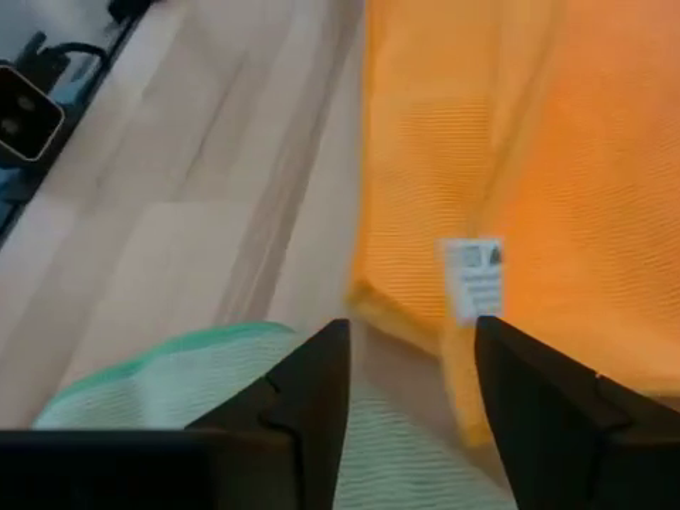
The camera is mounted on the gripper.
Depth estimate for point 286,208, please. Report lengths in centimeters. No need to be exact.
Point 286,208 sits about 22 centimeters away.
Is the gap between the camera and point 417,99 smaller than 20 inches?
Yes
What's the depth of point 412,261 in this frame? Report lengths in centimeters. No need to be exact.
That's 17 centimeters.
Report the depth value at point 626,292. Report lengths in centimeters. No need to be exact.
Looks like 15 centimeters.
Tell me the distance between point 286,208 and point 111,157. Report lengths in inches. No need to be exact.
Close to 5 inches.
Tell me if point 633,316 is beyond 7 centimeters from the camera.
Yes
